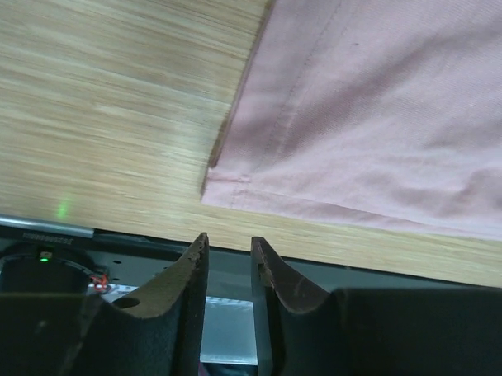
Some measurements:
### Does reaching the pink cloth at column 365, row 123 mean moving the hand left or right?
right

